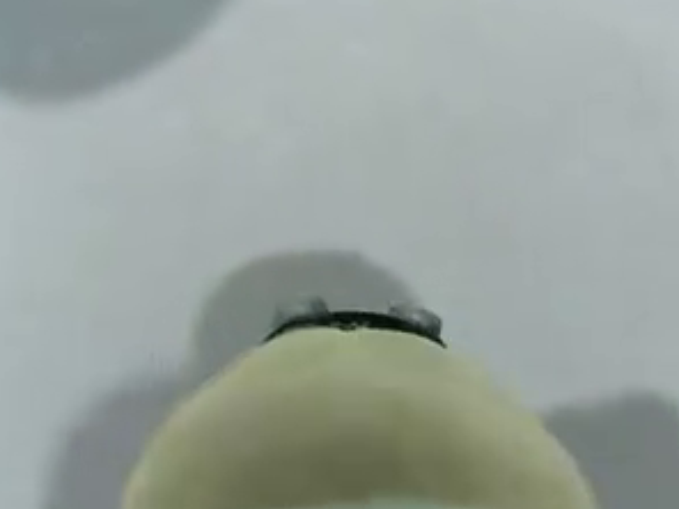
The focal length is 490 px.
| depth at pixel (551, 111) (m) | 0.17 |
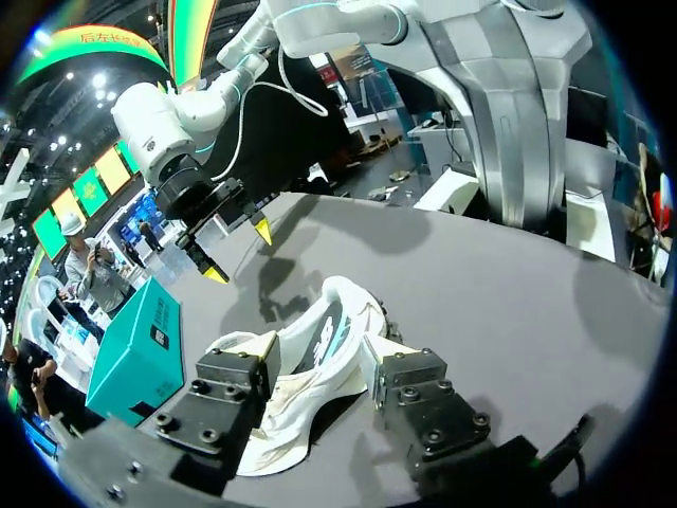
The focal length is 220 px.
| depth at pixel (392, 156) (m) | 3.12 |
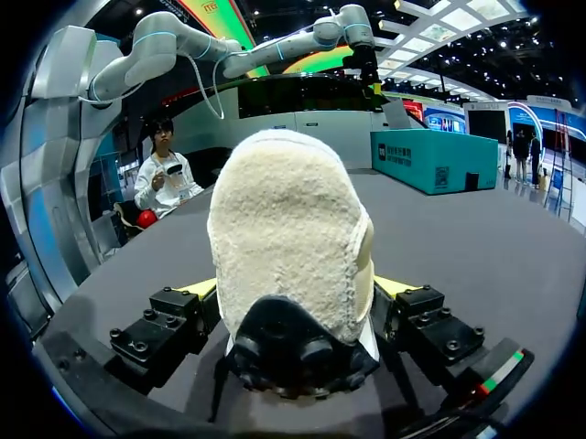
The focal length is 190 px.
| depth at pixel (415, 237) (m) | 0.21 |
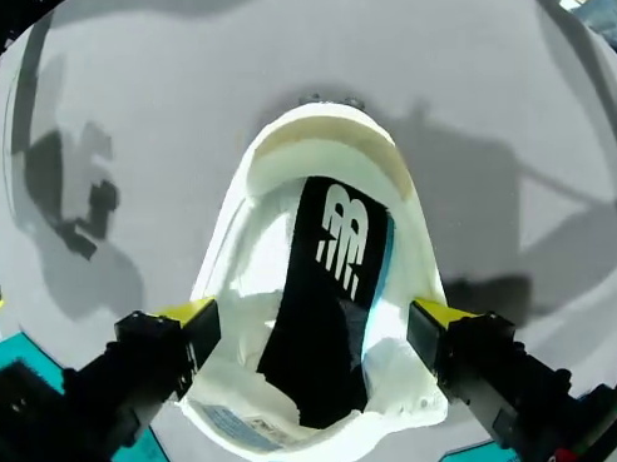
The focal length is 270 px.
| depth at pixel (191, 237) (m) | 0.19 |
